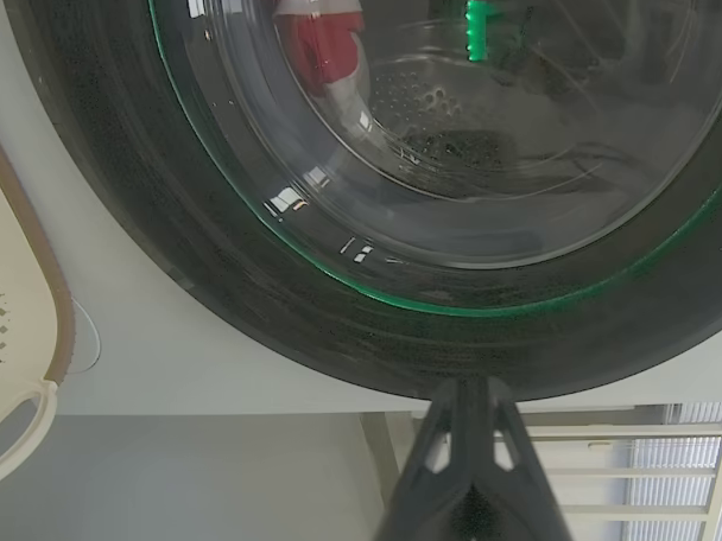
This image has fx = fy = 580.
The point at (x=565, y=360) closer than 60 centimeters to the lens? yes
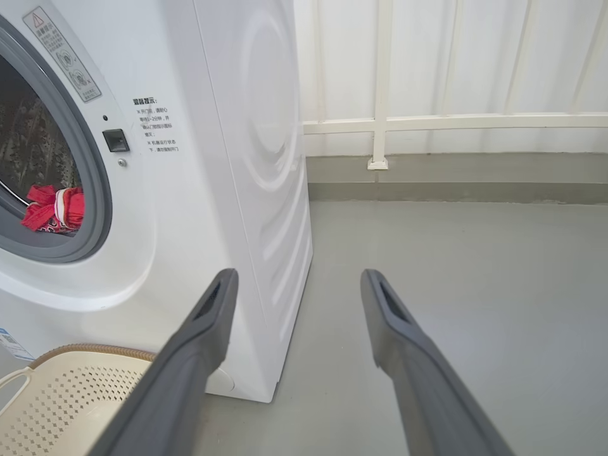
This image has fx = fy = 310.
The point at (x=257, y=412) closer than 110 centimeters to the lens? yes
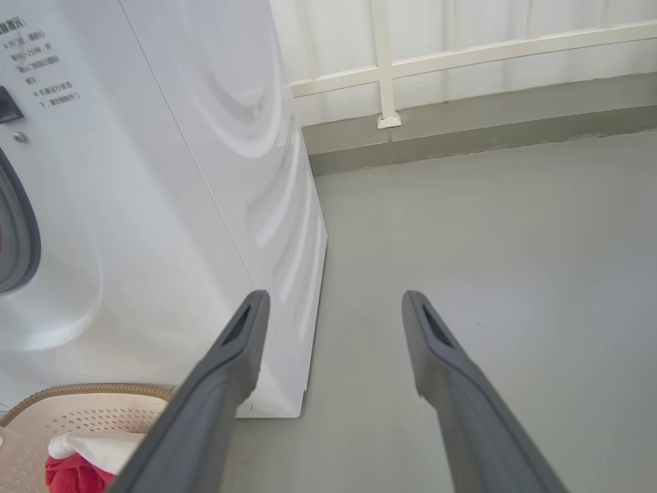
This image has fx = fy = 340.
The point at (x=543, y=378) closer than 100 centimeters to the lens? yes
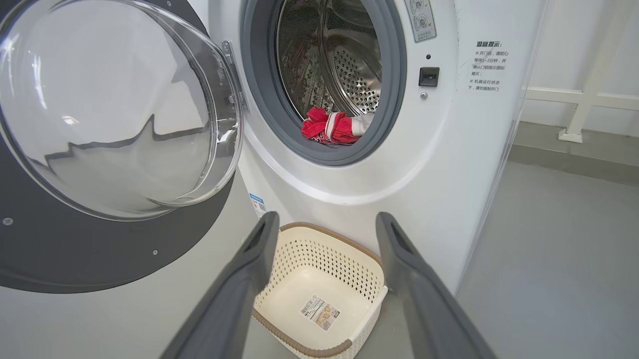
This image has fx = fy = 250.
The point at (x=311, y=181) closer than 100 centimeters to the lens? yes
